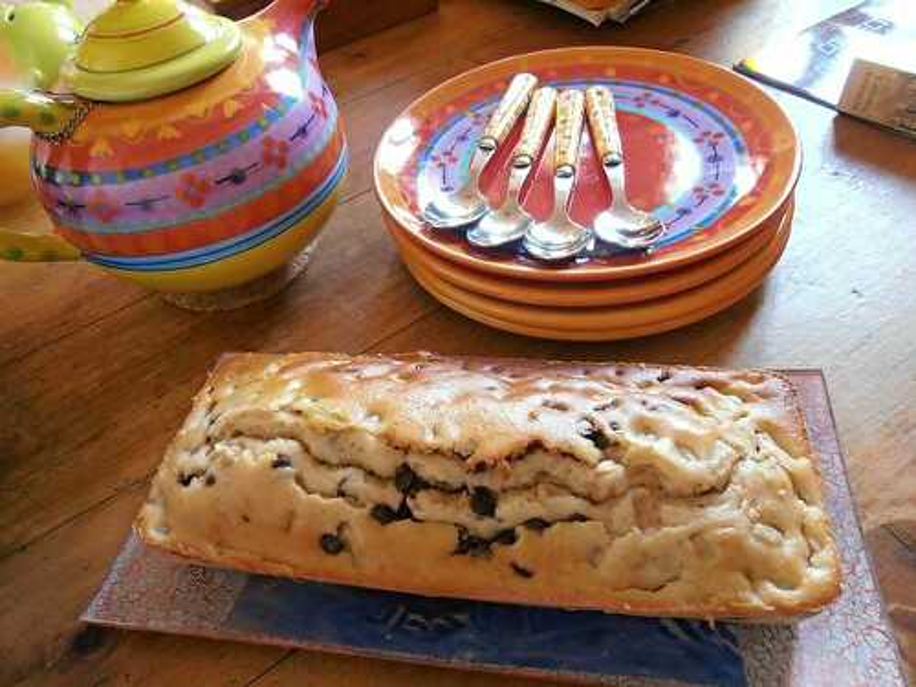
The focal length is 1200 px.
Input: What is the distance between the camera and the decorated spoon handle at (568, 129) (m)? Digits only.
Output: 0.618
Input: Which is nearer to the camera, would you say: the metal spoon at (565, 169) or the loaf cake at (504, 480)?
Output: loaf cake
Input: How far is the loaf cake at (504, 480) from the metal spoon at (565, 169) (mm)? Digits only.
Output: 192
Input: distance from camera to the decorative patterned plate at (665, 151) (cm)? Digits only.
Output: 61.7
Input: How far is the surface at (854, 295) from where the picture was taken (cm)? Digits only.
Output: 57.1
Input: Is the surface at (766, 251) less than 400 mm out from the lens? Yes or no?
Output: no
